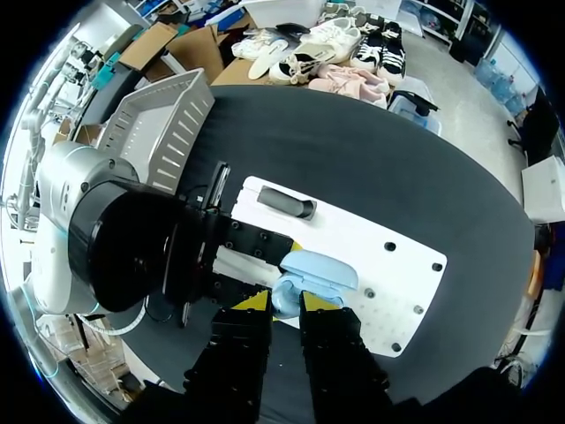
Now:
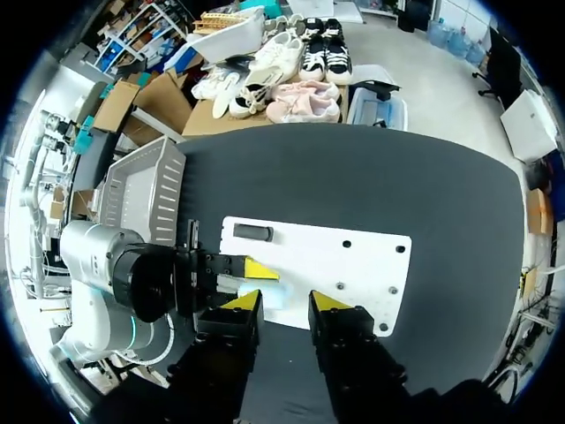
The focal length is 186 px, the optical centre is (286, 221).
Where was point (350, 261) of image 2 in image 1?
[388, 267]
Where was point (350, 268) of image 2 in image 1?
[385, 275]
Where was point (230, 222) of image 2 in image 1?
[256, 183]
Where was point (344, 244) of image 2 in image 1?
[387, 246]
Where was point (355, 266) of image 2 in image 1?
[390, 273]
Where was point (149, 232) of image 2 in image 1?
[147, 172]
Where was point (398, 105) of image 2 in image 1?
[433, 124]
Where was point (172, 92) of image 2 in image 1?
[210, 46]
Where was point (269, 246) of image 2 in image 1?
[302, 227]
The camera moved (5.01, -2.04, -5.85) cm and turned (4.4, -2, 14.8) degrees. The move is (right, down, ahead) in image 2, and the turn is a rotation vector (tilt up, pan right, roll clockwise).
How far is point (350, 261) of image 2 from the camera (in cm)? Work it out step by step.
Match in image 1: (388, 267)
Lens distortion: too large to triangulate
Estimated depth ≈ 24.5 cm
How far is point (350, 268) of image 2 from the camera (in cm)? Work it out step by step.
Match in image 1: (385, 275)
Lens distortion: too large to triangulate
Estimated depth ≈ 24.5 cm
